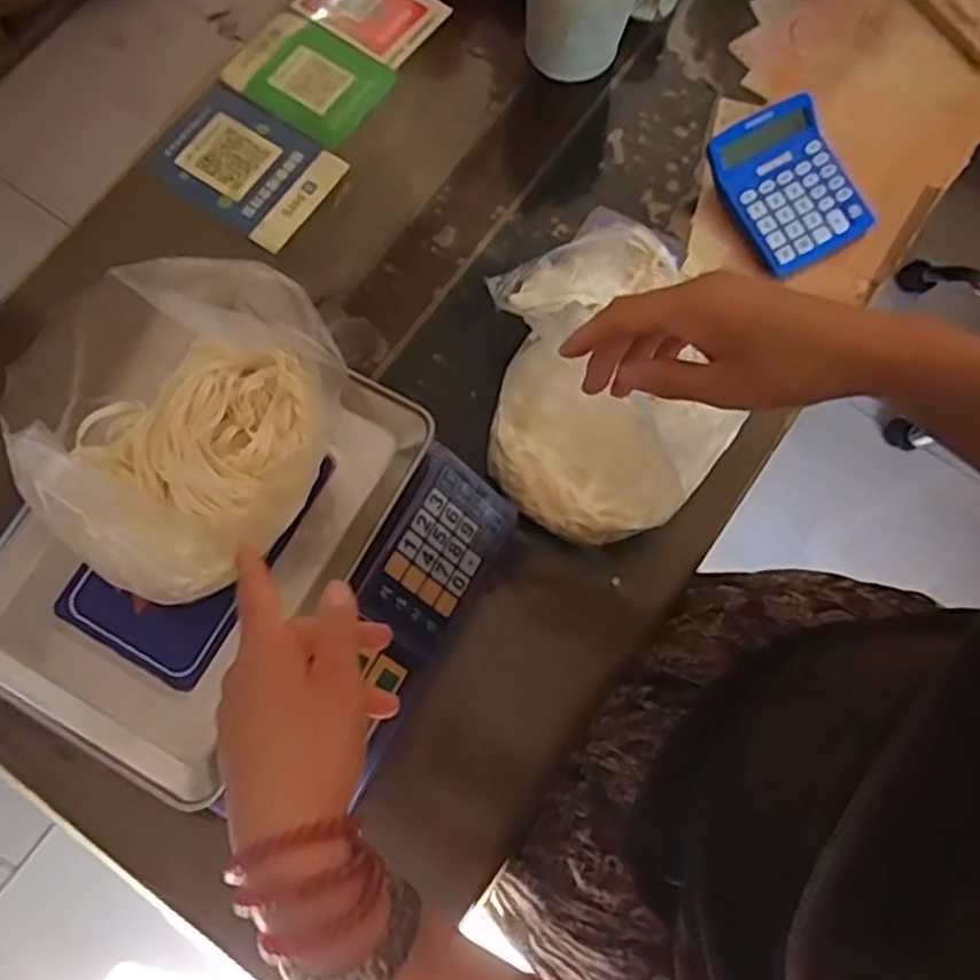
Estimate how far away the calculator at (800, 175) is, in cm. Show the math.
Edge pixels: (746, 115), (825, 259)
True span ≈ 15.7 cm
Span in the image = √((825 − 746)² + (259 − 115)²) = 164 px
Focal length ≈ 780 px
Distance = focal length × true span ÷ span in the image = 780 × 15.7 ÷ 164 = 74.7 cm
